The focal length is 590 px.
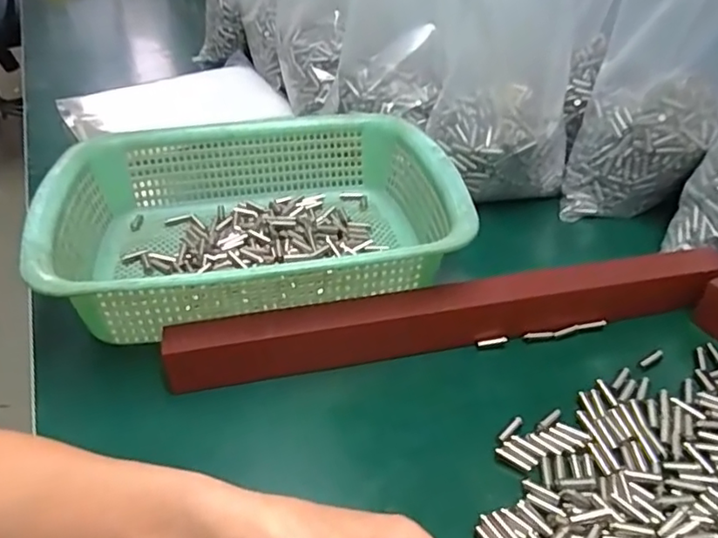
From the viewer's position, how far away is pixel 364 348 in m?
0.392

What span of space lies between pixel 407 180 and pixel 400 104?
94mm

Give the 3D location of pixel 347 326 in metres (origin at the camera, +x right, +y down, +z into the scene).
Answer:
(-0.008, 0.037, 0.376)

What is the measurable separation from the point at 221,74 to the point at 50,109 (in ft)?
0.875

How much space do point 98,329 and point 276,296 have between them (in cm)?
11.6

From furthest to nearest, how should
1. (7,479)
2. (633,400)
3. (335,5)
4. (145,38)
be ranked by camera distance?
(145,38) → (335,5) → (633,400) → (7,479)

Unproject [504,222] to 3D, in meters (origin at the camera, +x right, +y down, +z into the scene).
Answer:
(0.140, -0.045, 0.564)

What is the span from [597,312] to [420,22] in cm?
33.0

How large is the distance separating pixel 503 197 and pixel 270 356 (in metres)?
0.287

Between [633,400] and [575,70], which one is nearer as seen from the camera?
[633,400]

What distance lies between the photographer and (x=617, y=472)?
0.326 meters

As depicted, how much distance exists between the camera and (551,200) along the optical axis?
0.570 m

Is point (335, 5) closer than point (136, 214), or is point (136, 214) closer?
point (136, 214)

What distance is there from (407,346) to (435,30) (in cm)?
33.7

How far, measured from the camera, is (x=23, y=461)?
0.906 feet

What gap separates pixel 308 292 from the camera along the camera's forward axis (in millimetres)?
386

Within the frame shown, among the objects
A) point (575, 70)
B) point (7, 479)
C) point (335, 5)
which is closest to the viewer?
point (7, 479)

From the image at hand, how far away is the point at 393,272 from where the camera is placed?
0.389 metres

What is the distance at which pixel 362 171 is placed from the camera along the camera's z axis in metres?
0.554

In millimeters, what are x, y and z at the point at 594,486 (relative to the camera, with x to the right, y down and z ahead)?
(127, 117, 318)

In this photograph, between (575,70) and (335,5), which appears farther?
(335,5)

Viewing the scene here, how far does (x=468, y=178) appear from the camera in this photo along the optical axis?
0.536m

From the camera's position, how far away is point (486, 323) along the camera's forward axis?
406mm
